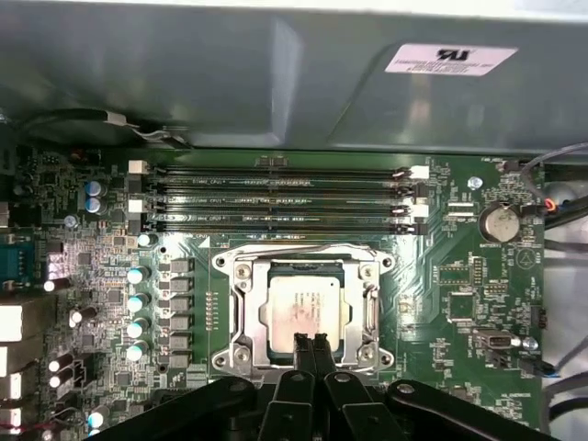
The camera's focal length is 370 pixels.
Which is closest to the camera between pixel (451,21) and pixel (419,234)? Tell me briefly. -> Going with pixel (451,21).
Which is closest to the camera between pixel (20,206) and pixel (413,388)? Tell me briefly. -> Going with pixel (413,388).
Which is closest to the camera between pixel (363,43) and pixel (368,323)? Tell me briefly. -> Going with pixel (363,43).
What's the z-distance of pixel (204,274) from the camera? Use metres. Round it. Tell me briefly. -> Depth: 0.21 metres.
